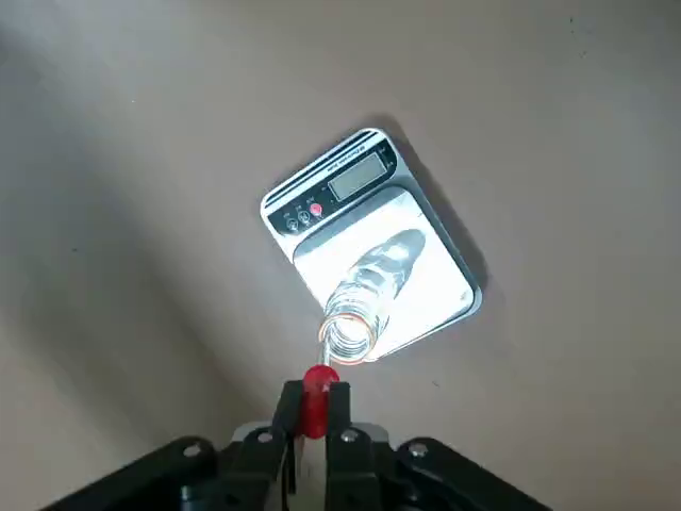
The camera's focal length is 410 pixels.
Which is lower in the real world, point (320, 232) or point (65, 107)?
point (65, 107)
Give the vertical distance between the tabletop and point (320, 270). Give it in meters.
0.031
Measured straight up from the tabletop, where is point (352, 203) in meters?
0.021
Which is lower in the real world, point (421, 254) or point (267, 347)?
point (267, 347)
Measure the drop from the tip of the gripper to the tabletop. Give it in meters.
0.272
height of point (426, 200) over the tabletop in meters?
0.018
